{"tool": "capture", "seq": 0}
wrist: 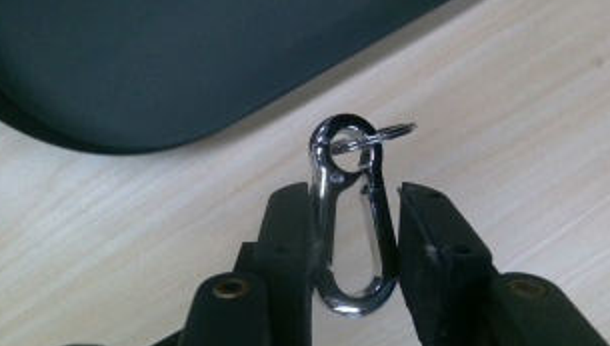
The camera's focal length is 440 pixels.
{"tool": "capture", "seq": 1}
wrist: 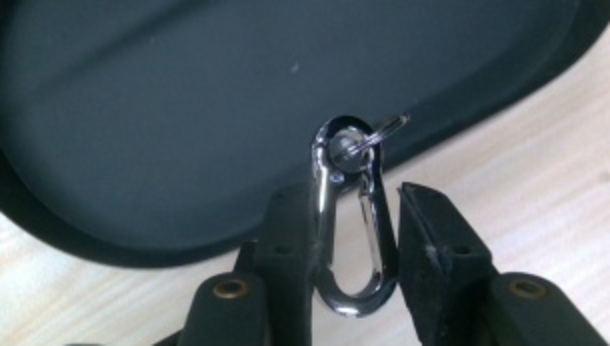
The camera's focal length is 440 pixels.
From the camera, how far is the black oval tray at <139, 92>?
19.9 centimeters
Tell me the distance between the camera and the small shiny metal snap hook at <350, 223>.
21.0 centimeters
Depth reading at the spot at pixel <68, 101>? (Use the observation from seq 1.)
19.6 centimeters
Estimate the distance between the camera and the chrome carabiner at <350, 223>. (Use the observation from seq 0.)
21.2 centimeters
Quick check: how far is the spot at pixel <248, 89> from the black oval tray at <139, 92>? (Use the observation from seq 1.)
4.9 centimeters
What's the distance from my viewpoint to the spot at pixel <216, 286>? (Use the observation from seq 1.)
7.2 centimeters
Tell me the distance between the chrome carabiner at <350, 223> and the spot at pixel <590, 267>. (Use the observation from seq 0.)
13.5 centimeters
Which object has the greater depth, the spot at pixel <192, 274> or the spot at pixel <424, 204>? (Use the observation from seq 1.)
The spot at pixel <192, 274>
